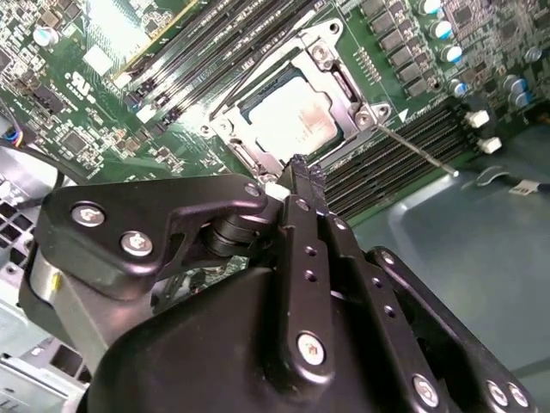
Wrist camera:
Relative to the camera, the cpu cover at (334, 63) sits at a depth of 18.8 cm.
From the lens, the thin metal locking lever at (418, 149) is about 21.5 cm away.
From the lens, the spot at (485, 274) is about 16.5 cm away.
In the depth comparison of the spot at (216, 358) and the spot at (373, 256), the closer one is the spot at (216, 358).
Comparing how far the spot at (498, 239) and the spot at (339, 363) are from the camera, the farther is the spot at (498, 239).
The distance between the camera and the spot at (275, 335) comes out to 6.4 cm.
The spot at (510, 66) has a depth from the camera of 19.1 cm.
